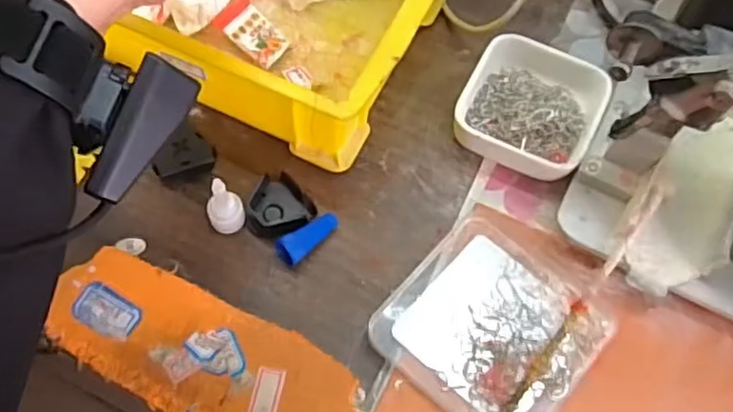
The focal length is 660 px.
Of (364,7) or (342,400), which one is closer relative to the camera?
(342,400)

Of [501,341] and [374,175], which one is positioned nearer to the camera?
[501,341]

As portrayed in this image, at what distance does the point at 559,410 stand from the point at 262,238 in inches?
7.72

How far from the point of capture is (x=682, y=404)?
1.227ft

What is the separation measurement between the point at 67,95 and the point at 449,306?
0.763ft

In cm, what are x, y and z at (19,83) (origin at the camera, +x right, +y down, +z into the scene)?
(-13.2, -4.7, 24.8)

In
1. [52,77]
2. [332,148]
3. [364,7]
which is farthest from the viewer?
[364,7]

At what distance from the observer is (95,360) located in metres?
0.361

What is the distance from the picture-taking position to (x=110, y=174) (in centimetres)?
29.3

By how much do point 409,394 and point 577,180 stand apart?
0.532ft

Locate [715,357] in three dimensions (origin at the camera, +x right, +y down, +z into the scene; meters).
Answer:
(0.197, 0.086, 0.385)

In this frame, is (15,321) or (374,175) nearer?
(15,321)

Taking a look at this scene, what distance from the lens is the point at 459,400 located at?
362 mm

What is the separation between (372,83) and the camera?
367 mm

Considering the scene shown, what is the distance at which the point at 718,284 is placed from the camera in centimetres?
38.7

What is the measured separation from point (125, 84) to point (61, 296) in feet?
0.474

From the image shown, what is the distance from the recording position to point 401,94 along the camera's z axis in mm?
455

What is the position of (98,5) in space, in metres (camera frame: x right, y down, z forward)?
(-0.113, -0.084, 0.277)

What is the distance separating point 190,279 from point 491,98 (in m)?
0.222

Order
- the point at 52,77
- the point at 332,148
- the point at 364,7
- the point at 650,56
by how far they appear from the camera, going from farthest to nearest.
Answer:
1. the point at 364,7
2. the point at 332,148
3. the point at 650,56
4. the point at 52,77

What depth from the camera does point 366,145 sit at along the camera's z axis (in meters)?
0.435

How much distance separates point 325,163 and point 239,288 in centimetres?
9.5

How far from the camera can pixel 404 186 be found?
16.82 inches
